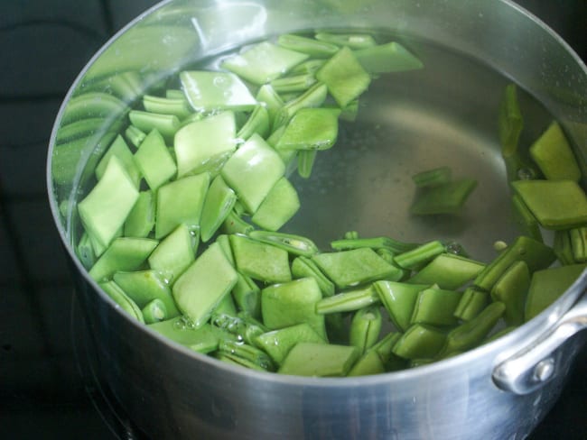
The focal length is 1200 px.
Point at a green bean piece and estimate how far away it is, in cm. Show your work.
Pixel: (108, 203)
Edge pixels: (96, 239), (122, 163)
Apparent size = √((122 − 96)² + (239 − 163)²) = 80 px
Physical size ≈ 2.7 cm
Depth = focal length × physical size / apparent size = 1200 × 2.7 / 80 = 40.5 cm
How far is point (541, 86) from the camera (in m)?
0.44
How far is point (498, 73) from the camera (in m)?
0.46
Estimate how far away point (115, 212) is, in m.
0.40
